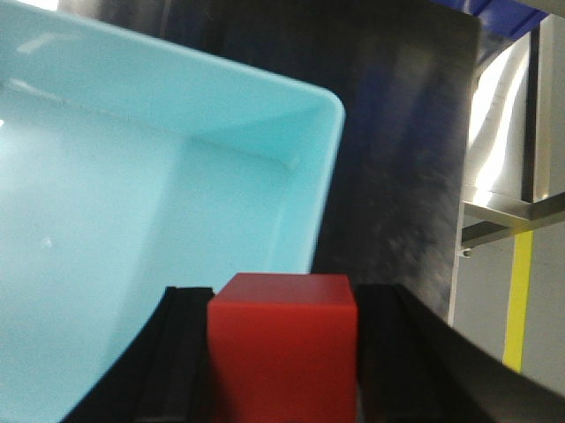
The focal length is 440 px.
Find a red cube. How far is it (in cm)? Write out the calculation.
Location: (283, 330)
Edge pixels: (209, 348), (356, 348)
Apparent size = 356 − 209 = 147 px
Physical size ≈ 3.2 cm
Distance = focal length × physical size / apparent size = 440 × 3.2 / 147 = 9.6 cm
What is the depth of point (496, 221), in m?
0.90
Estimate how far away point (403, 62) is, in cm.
41.8
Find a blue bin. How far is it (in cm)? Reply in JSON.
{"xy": [163, 163], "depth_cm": 33.3}
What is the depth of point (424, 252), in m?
0.36
